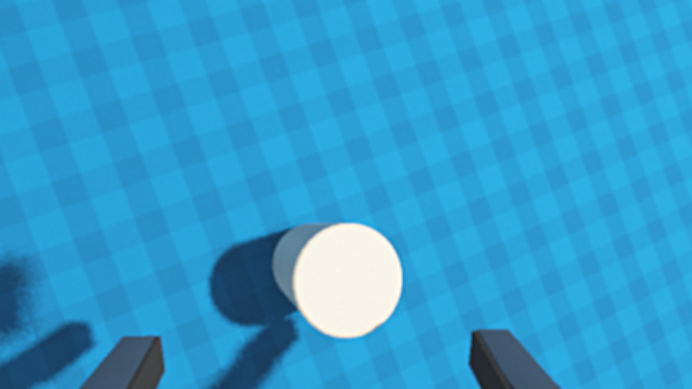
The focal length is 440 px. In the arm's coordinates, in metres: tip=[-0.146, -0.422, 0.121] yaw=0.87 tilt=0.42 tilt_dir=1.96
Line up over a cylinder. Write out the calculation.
Cylinder: at (338, 276)
Going straight down, the gripper lands at: (279, 296)
Gap right in the image ≈ 0.012 m
Gap up in the image ≈ 0.017 m
Image right, in the arm's axes = (cos(yaw), sin(yaw)) = (cos(0.87), sin(0.87)) = (0.645, 0.764)
Image up, in the arm's axes = (-sin(yaw), cos(yaw)) = (-0.764, 0.645)
Move = gap right × image right + gap up × image up = 0.012 × (0.645, 0.764) + 0.017 × (-0.764, 0.645) = (-0.005, 0.020) m
Goal = tip + move = (-0.146, -0.422) + (-0.005, 0.020) = (-0.151, -0.402) m
Length of the move = √((-0.005)² + 0.020²) = 0.021 m
Lined up to begin with (within 0.02 m)? 0.021 ≥ 0.02, so no
